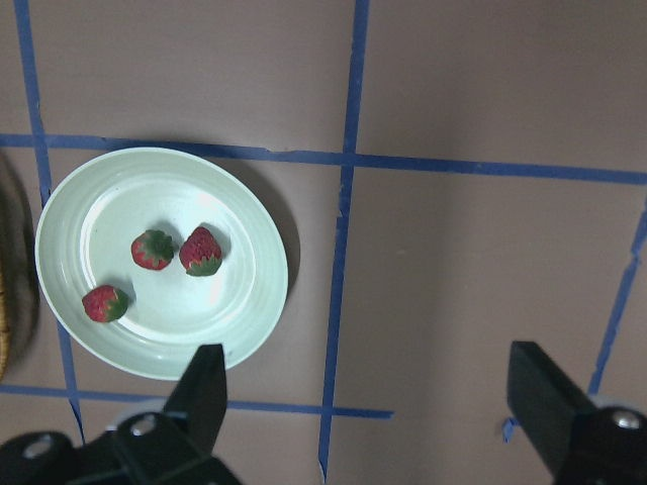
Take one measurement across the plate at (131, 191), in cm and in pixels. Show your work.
True span ≈ 19.5 cm
Edge pixels: (43, 287), (279, 236)
Span in the image = √((279 − 43)² + (287 − 236)²) = 241 px
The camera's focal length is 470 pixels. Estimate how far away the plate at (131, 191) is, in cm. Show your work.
Depth = focal length × true span / span in the image = 470 × 19.5 / 241 = 38.0 cm
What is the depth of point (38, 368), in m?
0.43
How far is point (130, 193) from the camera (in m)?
0.37
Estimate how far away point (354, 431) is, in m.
0.45
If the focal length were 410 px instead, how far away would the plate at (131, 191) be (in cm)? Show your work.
Depth = focal length × true span / span in the image = 410 × 19.5 / 241 = 33.2 cm
